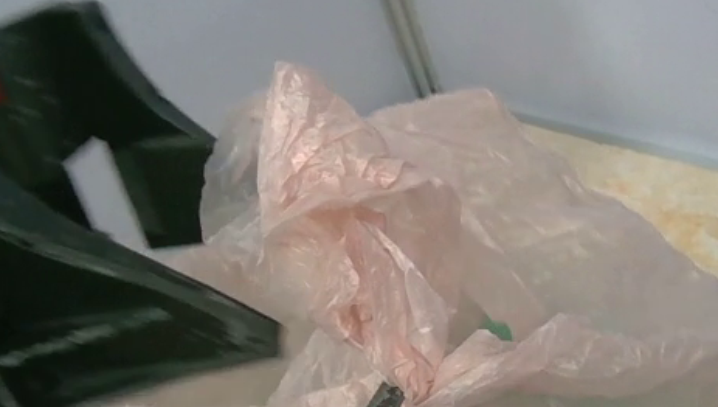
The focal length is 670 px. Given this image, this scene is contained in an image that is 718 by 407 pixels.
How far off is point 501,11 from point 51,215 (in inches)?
30.03

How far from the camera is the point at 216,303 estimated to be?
18.6cm

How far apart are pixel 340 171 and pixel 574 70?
761 mm

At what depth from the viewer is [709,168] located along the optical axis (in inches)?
28.86

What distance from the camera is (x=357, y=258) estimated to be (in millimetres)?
137

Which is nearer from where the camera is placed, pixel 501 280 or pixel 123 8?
pixel 501 280

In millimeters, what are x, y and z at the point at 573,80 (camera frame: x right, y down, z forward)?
(274, -157, 848)

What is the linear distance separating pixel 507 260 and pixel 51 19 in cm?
19.5

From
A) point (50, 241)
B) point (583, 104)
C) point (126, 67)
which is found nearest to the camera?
point (50, 241)

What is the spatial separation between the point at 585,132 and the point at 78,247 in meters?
0.772

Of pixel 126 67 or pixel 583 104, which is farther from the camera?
pixel 583 104

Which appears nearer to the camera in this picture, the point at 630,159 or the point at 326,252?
the point at 326,252

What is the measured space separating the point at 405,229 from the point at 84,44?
0.177 meters

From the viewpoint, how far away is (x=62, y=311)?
197mm

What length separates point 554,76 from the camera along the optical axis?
2.835ft

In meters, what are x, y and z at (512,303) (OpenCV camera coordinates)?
(0.035, 0.023, 0.149)

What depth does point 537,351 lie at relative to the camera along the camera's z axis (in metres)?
0.121

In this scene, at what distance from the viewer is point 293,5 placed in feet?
2.915

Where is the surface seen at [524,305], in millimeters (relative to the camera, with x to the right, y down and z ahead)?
(38, 23, 150)

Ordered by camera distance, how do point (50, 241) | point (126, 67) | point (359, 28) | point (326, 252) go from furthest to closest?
point (359, 28), point (126, 67), point (50, 241), point (326, 252)

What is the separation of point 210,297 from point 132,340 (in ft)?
0.096

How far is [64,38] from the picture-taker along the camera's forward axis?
26.5 cm

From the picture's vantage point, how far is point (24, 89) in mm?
245
